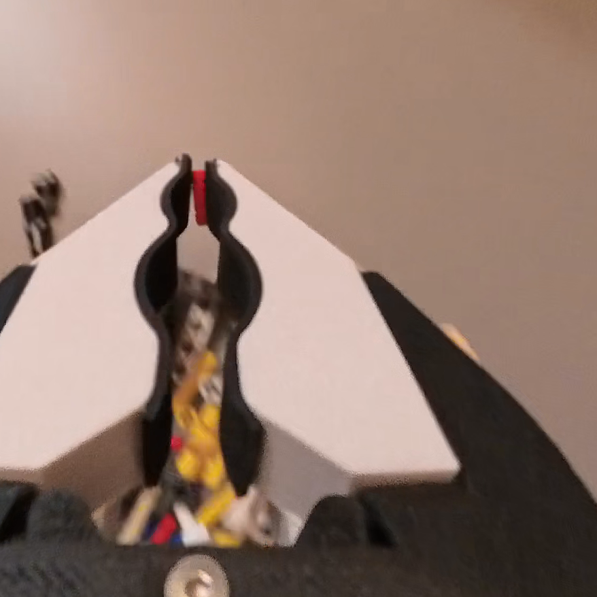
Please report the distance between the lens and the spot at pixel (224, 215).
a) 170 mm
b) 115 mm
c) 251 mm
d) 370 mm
b) 115 mm

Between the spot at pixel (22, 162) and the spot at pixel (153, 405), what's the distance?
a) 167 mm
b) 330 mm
a) 167 mm

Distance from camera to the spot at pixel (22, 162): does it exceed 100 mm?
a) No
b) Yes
b) Yes

